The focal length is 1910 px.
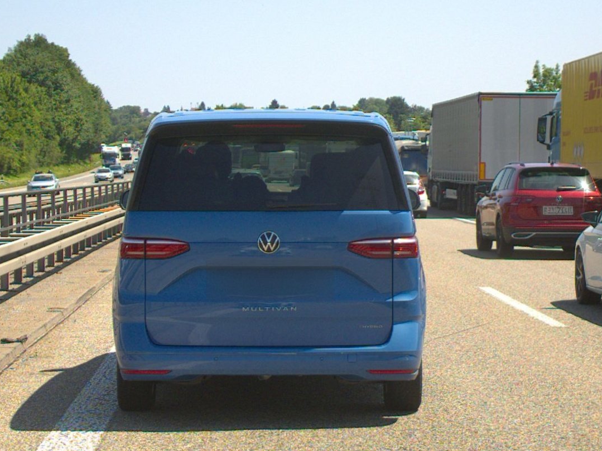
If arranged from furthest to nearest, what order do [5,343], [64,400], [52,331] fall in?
[52,331], [5,343], [64,400]

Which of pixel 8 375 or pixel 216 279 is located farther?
pixel 8 375

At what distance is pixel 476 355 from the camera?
15390 millimetres

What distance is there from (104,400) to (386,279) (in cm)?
252

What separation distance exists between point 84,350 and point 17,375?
1899mm

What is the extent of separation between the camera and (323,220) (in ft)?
35.6

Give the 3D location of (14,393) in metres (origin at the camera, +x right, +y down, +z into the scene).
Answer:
(-1.92, 1.12, 12.83)

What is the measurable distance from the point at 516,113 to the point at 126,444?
5009 centimetres

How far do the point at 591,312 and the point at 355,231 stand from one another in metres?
9.43

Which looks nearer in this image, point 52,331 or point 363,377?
point 363,377

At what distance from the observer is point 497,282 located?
978 inches

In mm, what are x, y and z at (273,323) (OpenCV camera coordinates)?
(-154, 548, 10842)

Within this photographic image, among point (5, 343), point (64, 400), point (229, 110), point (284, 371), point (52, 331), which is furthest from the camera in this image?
point (52, 331)

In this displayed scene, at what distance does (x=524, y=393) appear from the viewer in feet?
42.3

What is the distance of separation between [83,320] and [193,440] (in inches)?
323

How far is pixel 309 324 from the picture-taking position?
1087cm

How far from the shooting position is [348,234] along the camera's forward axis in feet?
35.7

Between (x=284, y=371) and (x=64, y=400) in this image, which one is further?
(x=64, y=400)

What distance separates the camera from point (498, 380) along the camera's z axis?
13665mm

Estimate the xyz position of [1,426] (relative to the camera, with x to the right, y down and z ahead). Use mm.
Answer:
(-1763, 1173, 11249)

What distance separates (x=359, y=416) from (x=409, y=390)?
64 centimetres

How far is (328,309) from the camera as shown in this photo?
35.6 feet

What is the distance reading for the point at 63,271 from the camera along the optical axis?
25.2 m
